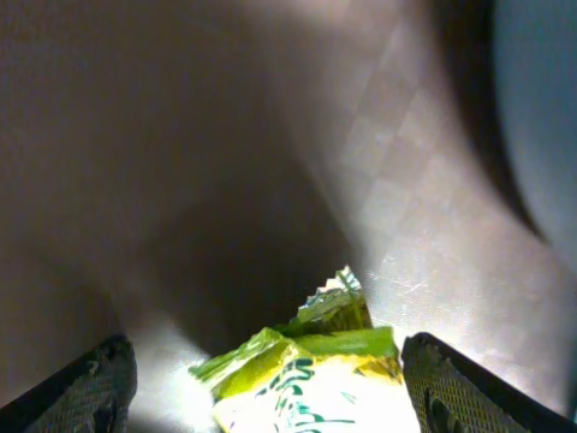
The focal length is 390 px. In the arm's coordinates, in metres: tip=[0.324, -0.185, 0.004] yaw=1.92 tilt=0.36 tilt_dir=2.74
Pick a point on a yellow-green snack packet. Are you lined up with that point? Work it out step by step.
Yellow-green snack packet: at (315, 375)
Where the gripper would land: (263, 355)
Offset right in the picture ≈ 0.011 m
Offset up in the picture ≈ -0.003 m
Picture right, in the arm's axes = (cos(yaw), sin(yaw)) = (cos(1.92), sin(1.92)) = (-0.342, 0.940)
Picture up, in the arm's axes = (-sin(yaw), cos(yaw)) = (-0.940, -0.342)
Move = offset right · picture right + offset up · picture up = 0.011 · (-0.342, 0.940) + (-0.003) · (-0.940, -0.342) = (-0.001, 0.011) m
Target = tip + move = (0.324, -0.185) + (-0.001, 0.011) = (0.323, -0.174) m
Distance to move = √((-0.001)² + 0.011²) = 0.011 m
Lined up (within 0.02 m)? 0.011 < 0.02, so yes
